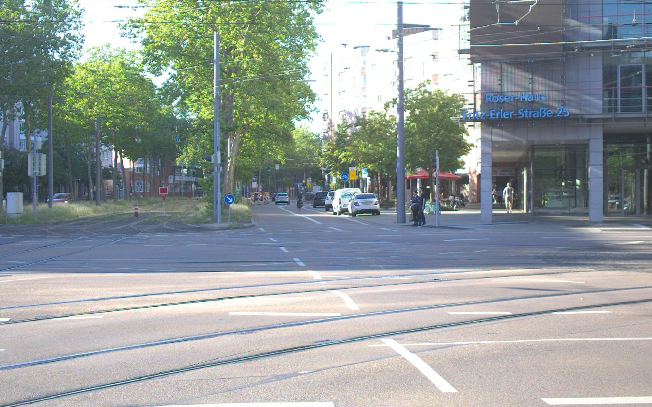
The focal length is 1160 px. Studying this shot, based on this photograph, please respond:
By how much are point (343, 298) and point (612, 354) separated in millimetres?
6389

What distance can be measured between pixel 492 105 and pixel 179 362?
153ft

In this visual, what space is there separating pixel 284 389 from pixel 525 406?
6.32 ft

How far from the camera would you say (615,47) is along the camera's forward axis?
176 ft

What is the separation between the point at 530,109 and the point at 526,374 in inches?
1832

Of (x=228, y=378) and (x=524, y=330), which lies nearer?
(x=228, y=378)

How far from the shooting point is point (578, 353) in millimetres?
11072

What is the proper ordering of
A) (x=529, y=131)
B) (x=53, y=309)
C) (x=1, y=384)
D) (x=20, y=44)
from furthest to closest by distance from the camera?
(x=20, y=44), (x=529, y=131), (x=53, y=309), (x=1, y=384)

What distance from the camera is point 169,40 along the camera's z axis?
2291 inches

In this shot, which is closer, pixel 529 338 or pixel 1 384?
pixel 1 384

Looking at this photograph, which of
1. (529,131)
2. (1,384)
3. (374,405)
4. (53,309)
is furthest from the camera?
(529,131)

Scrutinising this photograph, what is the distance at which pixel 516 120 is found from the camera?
54.7 metres

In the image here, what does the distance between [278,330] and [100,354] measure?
93.4 inches

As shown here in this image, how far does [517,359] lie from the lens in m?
10.7

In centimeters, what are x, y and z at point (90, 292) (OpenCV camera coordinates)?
(-370, 146, 1844)

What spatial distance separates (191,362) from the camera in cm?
1077

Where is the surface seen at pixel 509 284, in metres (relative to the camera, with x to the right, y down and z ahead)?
(3.10, 1.42, 19.42)

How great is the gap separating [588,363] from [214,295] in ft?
27.5

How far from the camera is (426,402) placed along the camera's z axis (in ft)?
28.1

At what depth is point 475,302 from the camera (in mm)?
16500

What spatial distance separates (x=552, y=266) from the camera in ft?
80.2

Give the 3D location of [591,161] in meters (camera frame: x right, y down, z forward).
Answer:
(14.08, -2.00, 61.36)

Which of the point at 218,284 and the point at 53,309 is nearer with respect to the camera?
the point at 53,309
